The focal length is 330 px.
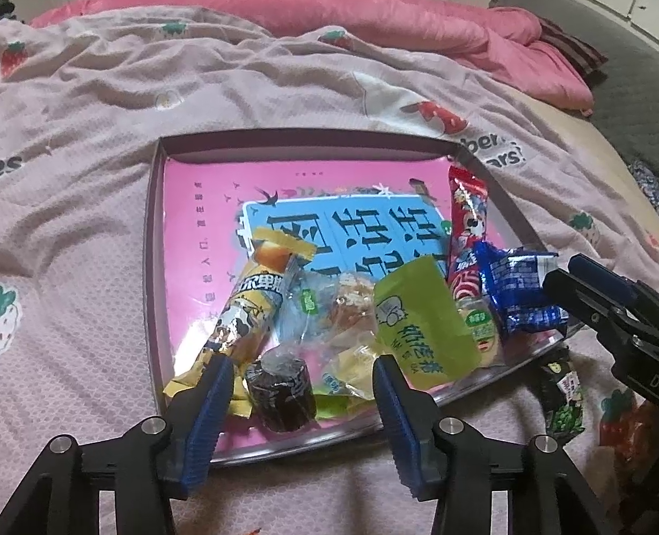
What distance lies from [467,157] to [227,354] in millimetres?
307

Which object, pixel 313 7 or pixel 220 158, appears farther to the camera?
pixel 313 7

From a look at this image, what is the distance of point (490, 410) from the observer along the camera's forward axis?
0.599 feet

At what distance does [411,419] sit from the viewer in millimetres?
78

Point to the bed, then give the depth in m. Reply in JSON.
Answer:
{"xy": [45, 231], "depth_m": 0.165}

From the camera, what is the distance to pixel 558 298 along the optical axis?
15.3cm

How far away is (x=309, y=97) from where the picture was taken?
34.4cm

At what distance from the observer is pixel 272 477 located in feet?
0.439

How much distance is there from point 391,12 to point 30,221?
0.781m

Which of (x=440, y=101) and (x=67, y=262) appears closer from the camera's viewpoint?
(x=67, y=262)

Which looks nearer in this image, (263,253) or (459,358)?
(459,358)

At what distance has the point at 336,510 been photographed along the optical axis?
13.1 cm

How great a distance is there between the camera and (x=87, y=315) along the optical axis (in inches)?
5.93

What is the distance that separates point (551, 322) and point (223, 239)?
0.737ft

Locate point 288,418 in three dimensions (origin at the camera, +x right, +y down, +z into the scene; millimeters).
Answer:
(-17, 65, 131)

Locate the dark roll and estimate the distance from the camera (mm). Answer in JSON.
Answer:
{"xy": [281, 386], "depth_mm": 128}

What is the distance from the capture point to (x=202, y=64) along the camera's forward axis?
0.339 metres

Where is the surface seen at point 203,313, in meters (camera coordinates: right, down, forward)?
(-0.070, 0.026, 0.173)

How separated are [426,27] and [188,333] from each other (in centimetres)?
85.2

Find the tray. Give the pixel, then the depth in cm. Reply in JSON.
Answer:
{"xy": [155, 252], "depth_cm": 17.1}
